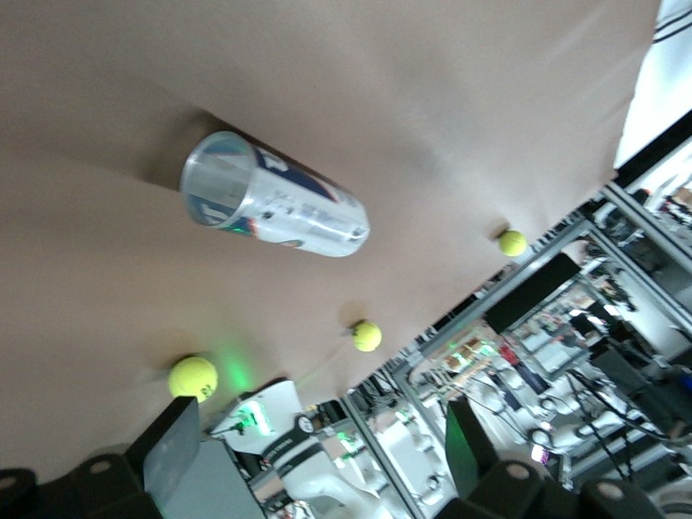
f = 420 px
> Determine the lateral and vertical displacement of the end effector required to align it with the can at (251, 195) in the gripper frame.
Left: 6.4cm, then up: 10.1cm.
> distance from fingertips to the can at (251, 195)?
20.0cm.
